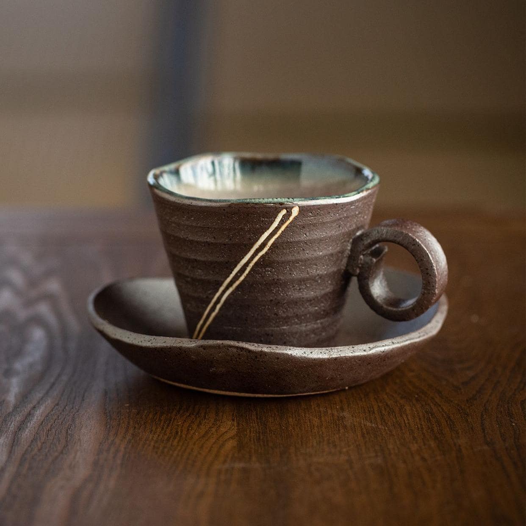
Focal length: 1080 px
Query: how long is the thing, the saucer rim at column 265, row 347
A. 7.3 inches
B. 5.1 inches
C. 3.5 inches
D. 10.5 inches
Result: B
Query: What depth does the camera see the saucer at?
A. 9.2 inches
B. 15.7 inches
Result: B
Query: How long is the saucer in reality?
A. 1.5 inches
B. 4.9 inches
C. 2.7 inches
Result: B
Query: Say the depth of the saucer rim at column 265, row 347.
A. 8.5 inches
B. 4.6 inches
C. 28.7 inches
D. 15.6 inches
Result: D
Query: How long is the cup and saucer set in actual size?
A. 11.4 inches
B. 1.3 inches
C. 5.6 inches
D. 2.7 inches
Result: C
